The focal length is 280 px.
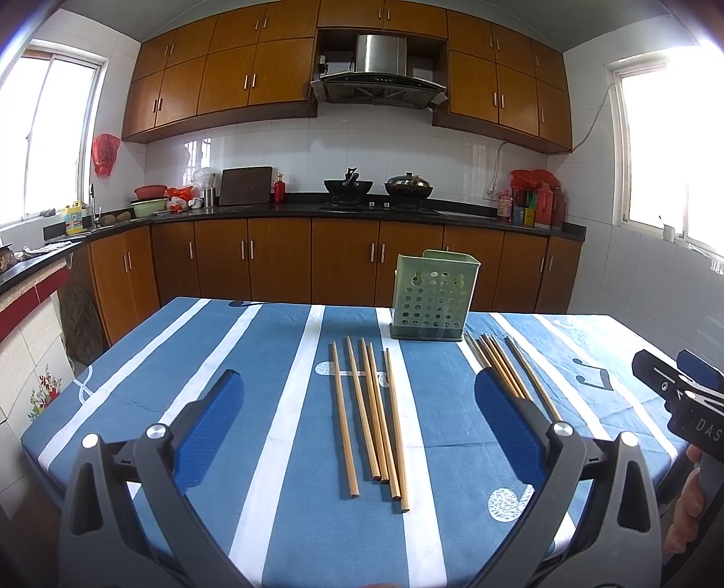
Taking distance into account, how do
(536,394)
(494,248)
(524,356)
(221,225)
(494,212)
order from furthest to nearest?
(494,212) → (494,248) → (221,225) → (524,356) → (536,394)

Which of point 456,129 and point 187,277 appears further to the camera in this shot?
point 456,129

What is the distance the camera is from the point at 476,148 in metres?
1.868

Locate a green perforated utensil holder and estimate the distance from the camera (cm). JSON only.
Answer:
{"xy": [432, 293], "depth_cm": 43.4}

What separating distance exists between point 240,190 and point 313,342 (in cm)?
185.4

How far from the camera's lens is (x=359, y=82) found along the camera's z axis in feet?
4.340

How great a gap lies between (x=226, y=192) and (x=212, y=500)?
2134 millimetres

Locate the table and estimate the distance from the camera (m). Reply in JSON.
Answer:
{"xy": [226, 362], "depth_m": 0.360}

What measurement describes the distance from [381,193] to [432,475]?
1990 mm

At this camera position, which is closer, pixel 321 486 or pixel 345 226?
pixel 321 486

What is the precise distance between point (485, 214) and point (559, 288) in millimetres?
846

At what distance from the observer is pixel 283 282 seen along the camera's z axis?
5.264 ft

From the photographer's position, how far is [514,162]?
189.7cm

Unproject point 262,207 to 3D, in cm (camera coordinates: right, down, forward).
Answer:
(-63.6, -56.5, 165.8)

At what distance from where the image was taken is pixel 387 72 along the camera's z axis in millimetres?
1400

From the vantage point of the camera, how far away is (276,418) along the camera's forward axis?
27.4cm

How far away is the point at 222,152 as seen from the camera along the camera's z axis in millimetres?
1815

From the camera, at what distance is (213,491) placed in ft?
0.560

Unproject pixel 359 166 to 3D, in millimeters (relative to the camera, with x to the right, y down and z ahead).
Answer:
(-13, -953, 1909)
